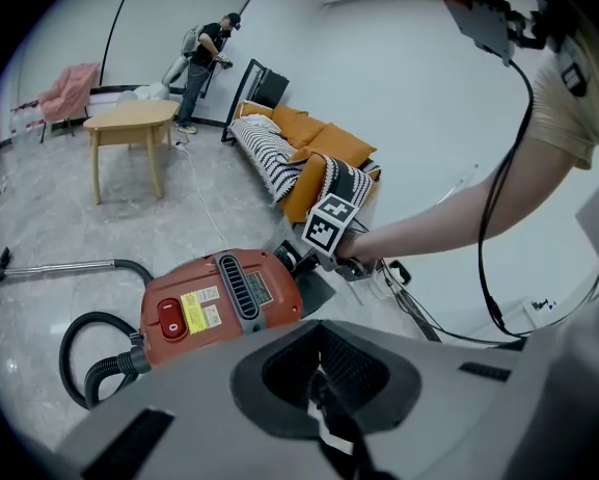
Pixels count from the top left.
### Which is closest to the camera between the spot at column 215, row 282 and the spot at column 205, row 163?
The spot at column 215, row 282.

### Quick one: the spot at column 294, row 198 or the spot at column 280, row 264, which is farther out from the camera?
The spot at column 294, row 198.

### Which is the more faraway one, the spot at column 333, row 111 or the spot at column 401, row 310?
The spot at column 333, row 111.

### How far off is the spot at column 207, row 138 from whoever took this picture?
170.6 cm.

